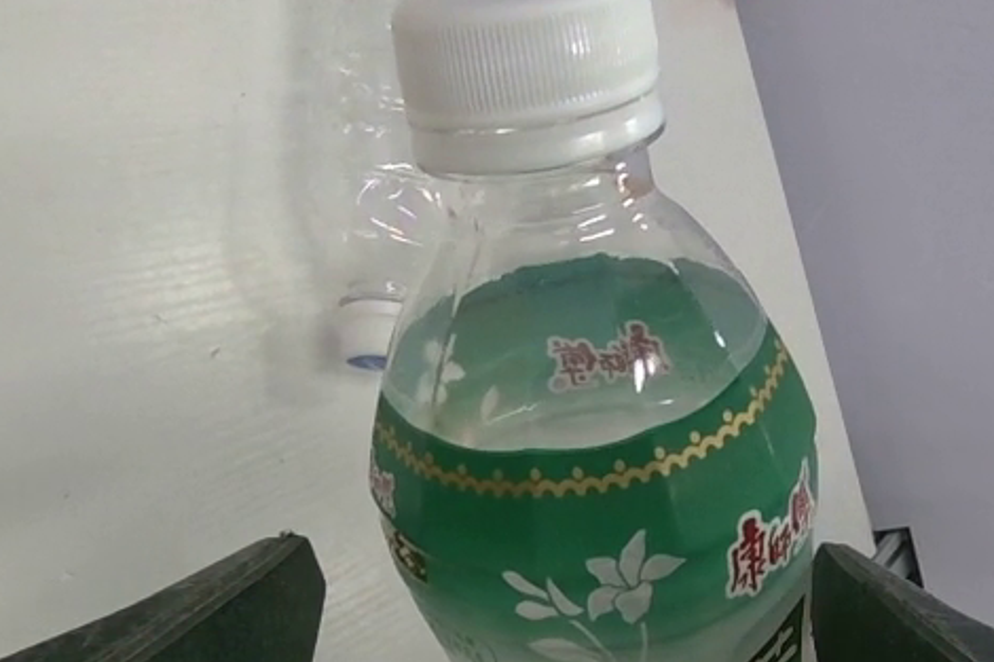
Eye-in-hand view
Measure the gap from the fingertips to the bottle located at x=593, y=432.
1.8 in
